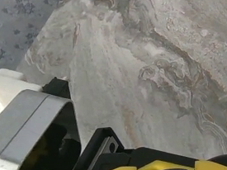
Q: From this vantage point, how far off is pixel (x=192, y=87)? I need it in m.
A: Estimated at 0.397 m.
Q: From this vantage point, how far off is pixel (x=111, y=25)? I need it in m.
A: Estimated at 0.541 m.
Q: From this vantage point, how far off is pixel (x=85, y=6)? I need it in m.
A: Estimated at 0.607 m.
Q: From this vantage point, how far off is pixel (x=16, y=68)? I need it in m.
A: Estimated at 0.691 m.
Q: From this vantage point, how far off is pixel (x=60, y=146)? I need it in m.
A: Estimated at 0.145 m.
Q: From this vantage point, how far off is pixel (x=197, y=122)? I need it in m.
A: Estimated at 0.377 m.
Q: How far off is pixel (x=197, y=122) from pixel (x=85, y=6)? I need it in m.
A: It comes to 0.335 m.
